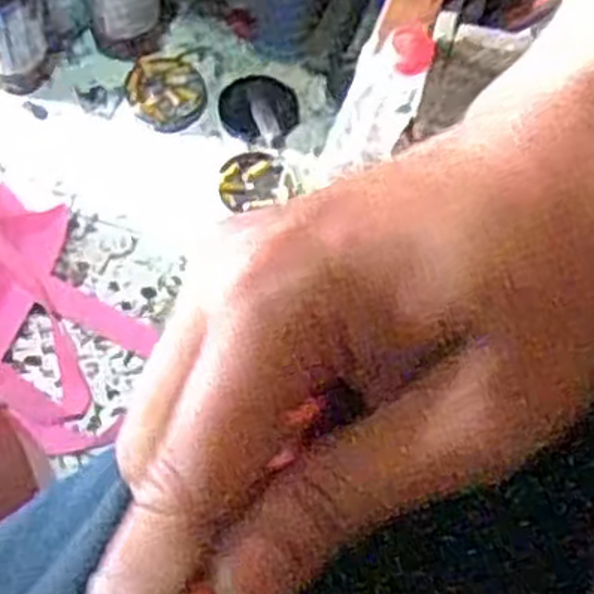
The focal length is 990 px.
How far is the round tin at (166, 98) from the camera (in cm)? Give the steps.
Opposite edges: (125, 93), (208, 93)
Actual size ≈ 7.4 cm
Size in the image = 208 − 125 = 83 px
Depth = focal length × actual size / size in the image = 990 × 7.4 / 83 = 88.3 cm
